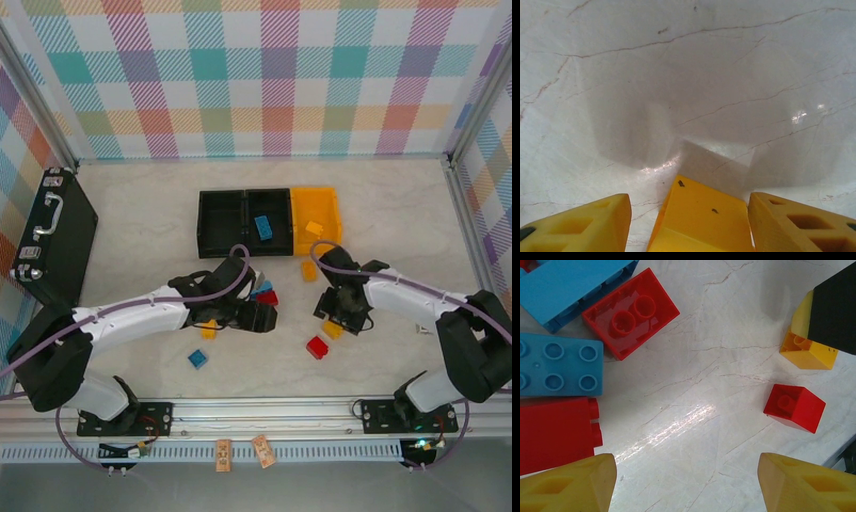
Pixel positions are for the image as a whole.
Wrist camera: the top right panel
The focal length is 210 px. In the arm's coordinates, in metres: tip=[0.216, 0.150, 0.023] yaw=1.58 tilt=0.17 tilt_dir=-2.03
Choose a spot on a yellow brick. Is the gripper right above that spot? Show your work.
Yellow brick: at (701, 207)
Where the gripper would land: (688, 204)
Offset right in the picture ≈ 0.005 m
Offset up in the picture ≈ 0.001 m
Picture right, in the arm's axes = (cos(yaw), sin(yaw)) = (cos(1.58), sin(1.58)) = (-0.009, 1.000)
Picture up, in the arm's axes = (-sin(yaw), cos(yaw)) = (-1.000, -0.009)
Move = offset right × picture right + offset up × picture up = 0.005 × (-0.009, 1.000) + 0.001 × (-1.000, -0.009) = (-0.001, 0.005) m
Goal = tip + move = (0.216, 0.150) + (-0.001, 0.005) = (0.215, 0.155) m
Distance to move = √((-0.001)² + 0.005²) = 0.005 m
Lined up (within 0.02 m)? 0.005 < 0.02, so yes
